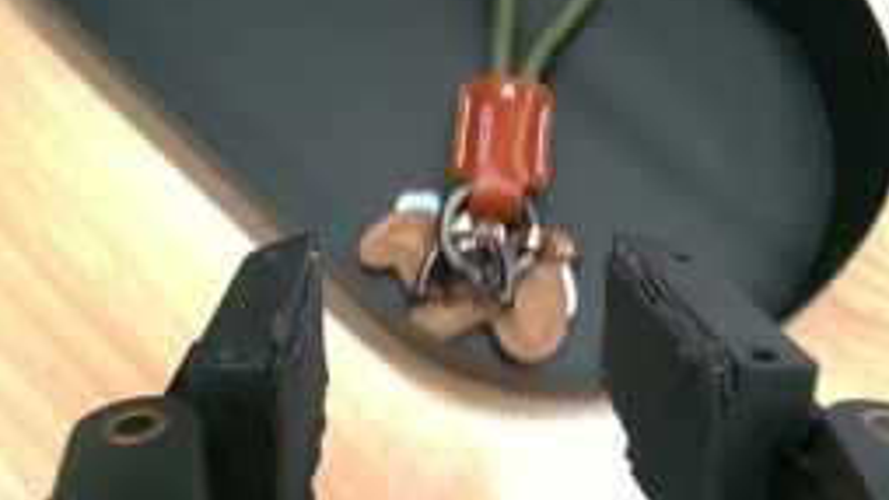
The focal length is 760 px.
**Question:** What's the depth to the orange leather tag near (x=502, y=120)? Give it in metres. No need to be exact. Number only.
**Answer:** 0.20

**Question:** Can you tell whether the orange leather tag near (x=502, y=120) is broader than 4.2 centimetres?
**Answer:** No.

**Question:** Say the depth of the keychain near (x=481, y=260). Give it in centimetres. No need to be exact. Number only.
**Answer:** 20

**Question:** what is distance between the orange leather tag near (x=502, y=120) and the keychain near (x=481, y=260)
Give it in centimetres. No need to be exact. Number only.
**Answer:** 4

